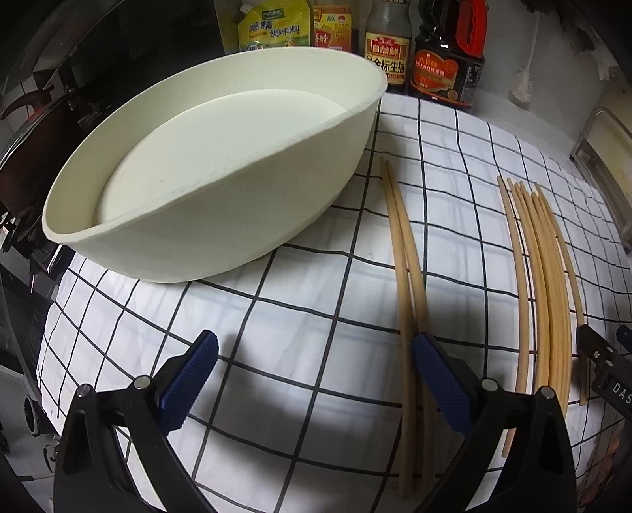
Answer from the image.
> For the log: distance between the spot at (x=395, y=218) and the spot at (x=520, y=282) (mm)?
107 mm.
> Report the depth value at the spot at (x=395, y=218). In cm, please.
15.6 cm.
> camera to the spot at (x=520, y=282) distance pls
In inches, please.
5.0 in.
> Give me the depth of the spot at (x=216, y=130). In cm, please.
19.2 cm.
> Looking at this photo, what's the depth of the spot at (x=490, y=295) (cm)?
12.7 cm.
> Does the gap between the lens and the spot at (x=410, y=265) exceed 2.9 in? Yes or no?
Yes.
